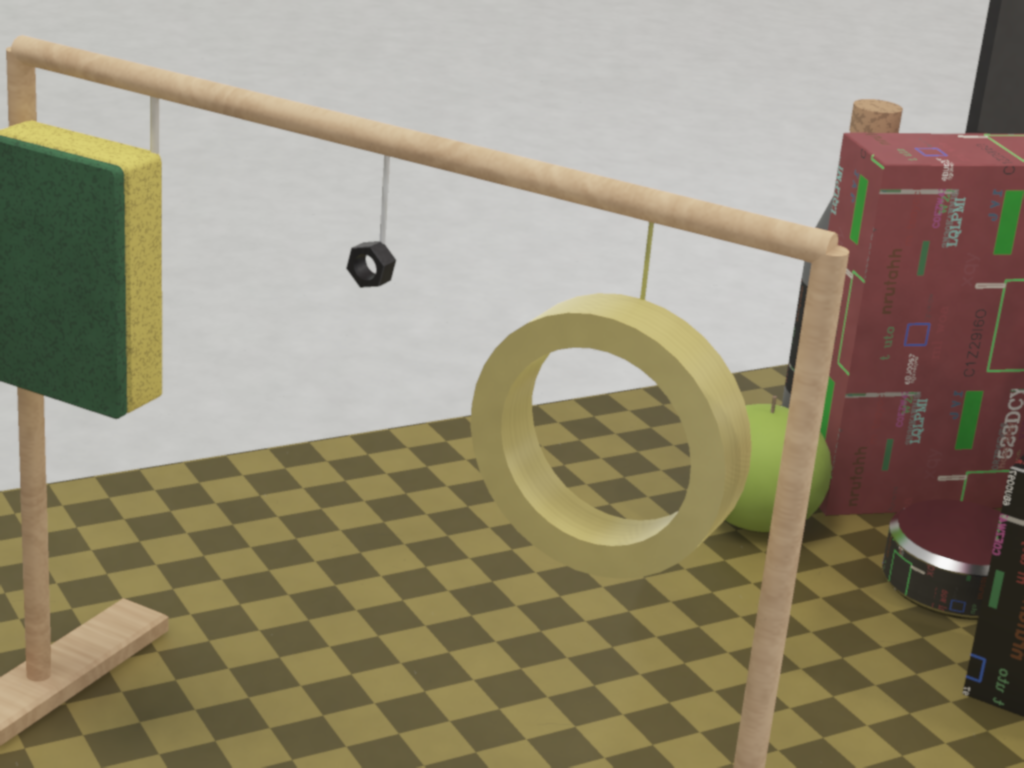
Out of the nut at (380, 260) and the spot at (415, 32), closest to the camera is the nut at (380, 260).
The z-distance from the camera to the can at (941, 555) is 103.3 centimetres.
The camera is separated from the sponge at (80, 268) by 75.8 centimetres.
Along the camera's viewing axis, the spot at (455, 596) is 102.0 centimetres out.
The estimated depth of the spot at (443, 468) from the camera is 115.8 centimetres.
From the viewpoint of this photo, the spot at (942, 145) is 109.1 centimetres away.
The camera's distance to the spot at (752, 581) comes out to 106.1 centimetres.
